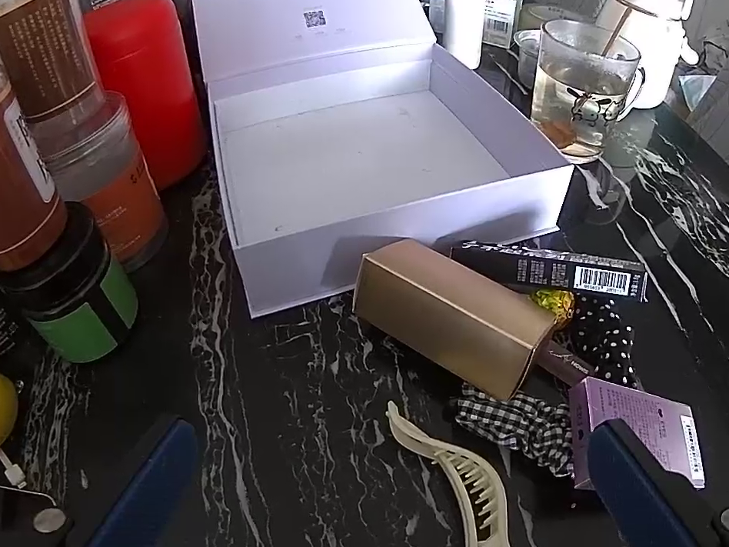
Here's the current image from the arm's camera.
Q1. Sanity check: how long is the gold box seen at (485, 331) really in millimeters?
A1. 100 millimetres

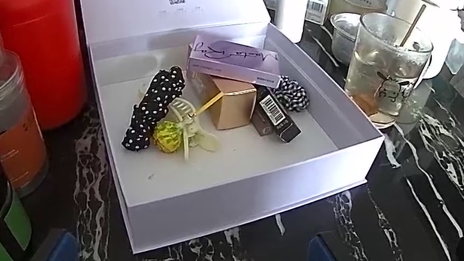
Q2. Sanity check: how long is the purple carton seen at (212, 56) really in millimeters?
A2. 89 millimetres

